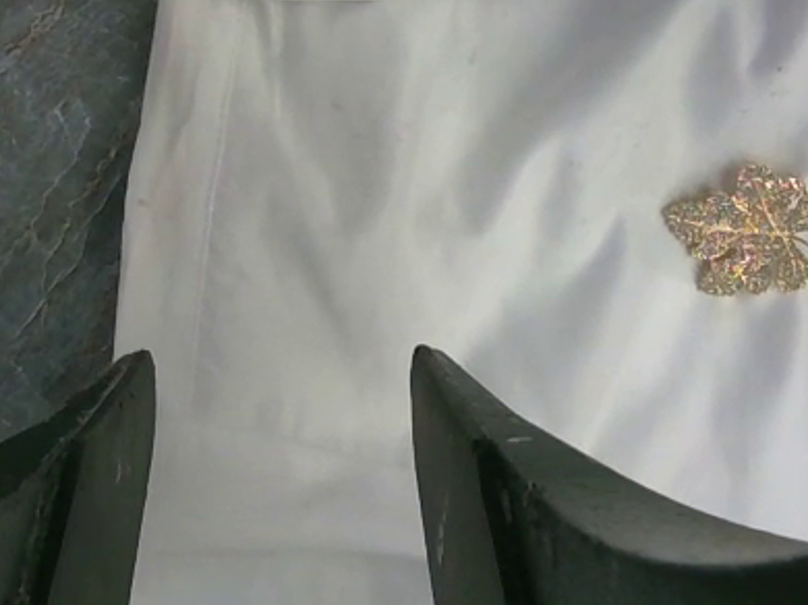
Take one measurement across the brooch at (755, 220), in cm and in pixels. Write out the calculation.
Physical size ≈ 4.0 cm
Endpoints: (731, 171), (791, 291)
Apparent size = √((791 − 731)² + (291 − 171)²) = 134 px
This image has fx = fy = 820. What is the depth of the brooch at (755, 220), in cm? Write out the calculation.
Distance = focal length × physical size / apparent size = 820 × 4.0 / 134 = 24.5 cm
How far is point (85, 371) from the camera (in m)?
0.224
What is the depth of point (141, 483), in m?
0.135
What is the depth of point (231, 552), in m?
0.225
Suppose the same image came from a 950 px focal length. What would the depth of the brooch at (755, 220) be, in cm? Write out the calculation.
Distance = focal length × physical size / apparent size = 950 × 4.0 / 134 = 28.4 cm
